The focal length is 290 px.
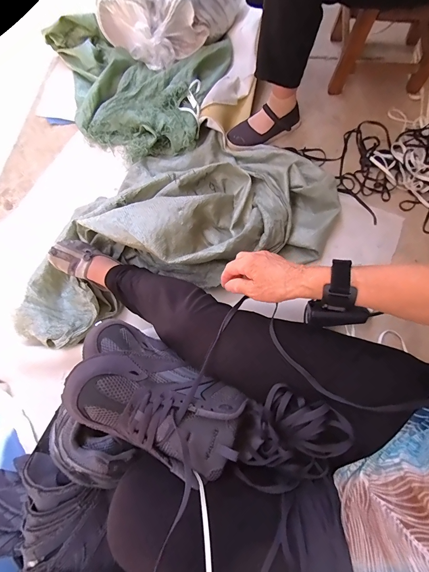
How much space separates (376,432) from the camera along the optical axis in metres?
0.327

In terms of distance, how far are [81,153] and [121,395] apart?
0.884 meters

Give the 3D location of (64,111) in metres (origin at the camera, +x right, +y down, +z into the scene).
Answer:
(-0.519, -0.602, 1.012)

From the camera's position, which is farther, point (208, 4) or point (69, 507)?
point (208, 4)

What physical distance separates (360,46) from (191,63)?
0.506m

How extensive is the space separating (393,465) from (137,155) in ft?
3.000

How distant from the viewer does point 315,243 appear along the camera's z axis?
0.758 metres

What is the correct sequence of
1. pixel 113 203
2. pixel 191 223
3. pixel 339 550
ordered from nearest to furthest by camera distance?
pixel 339 550
pixel 191 223
pixel 113 203

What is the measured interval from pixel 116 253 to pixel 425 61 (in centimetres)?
108.0

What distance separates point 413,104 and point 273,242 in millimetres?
715

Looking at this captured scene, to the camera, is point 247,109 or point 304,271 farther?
point 247,109

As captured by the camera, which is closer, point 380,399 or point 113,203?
point 380,399

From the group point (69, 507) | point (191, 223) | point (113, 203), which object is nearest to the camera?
point (69, 507)

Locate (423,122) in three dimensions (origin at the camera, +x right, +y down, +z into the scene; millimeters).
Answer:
(640, -501, 897)

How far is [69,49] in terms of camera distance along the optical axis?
1.043 metres

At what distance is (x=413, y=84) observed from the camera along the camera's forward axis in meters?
0.933

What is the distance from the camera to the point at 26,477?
0.468 metres

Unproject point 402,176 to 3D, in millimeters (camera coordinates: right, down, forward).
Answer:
(538, -314, 839)

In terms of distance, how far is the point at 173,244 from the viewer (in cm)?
67.9

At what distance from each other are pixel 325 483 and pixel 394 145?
0.940m

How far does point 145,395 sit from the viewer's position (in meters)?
0.346

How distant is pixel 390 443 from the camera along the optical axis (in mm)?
325

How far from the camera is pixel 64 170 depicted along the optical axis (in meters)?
0.939
